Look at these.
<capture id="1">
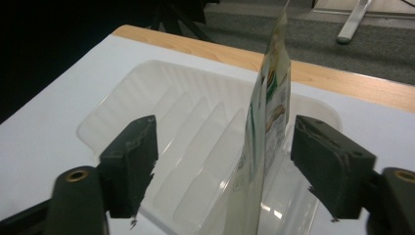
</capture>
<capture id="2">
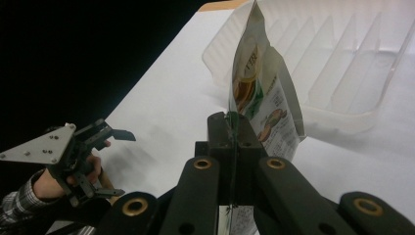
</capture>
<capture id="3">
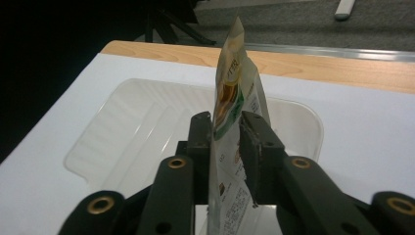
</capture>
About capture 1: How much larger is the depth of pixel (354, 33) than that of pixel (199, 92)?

Pixel (354, 33) is 38.3 inches farther back.

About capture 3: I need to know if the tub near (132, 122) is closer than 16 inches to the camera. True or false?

True.

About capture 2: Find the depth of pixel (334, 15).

I'd estimate 10.8 inches.

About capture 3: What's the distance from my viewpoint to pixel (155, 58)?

Roughly 18.3 inches from the viewpoint.

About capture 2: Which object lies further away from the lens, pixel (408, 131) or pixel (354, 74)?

Pixel (354, 74) is more distant.

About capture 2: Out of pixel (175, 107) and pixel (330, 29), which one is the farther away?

Pixel (175, 107), by depth.

